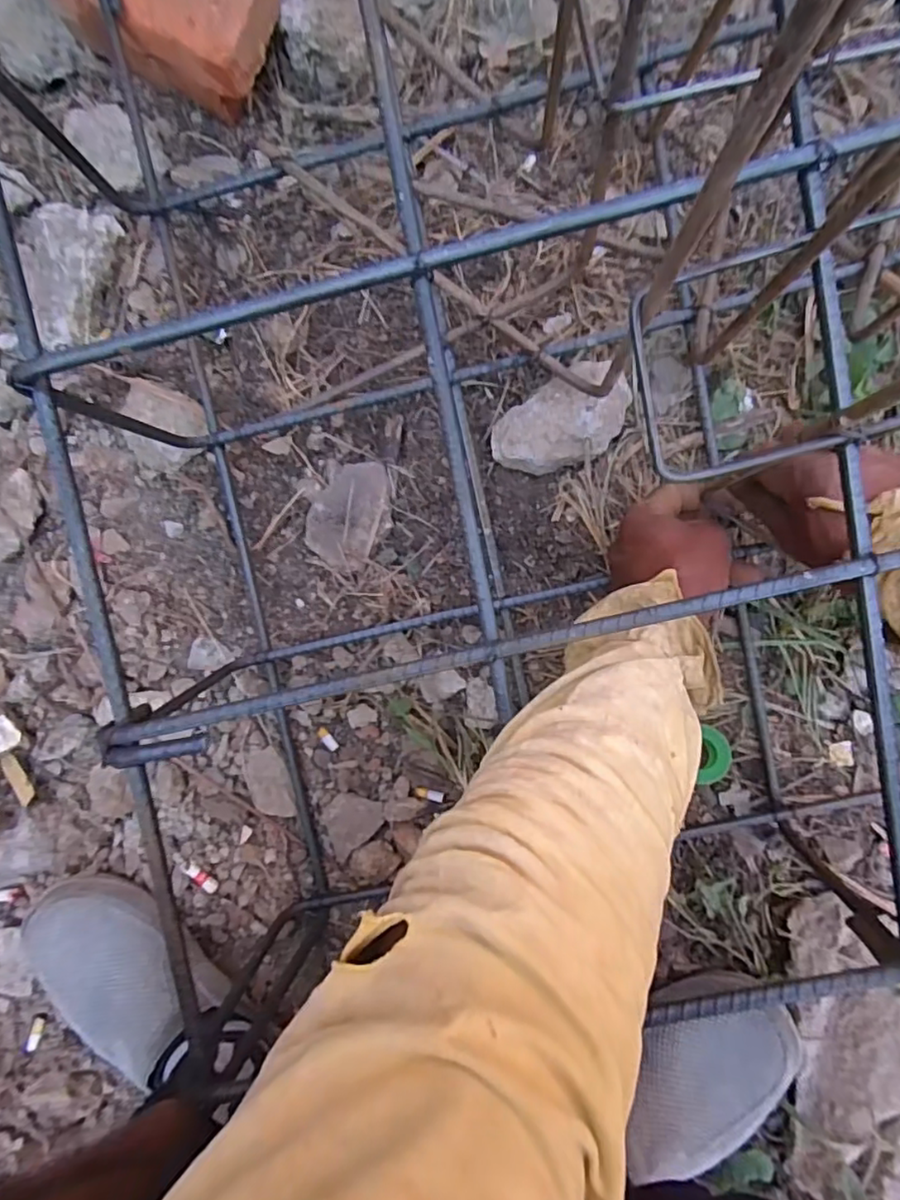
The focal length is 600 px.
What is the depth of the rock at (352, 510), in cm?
49.0
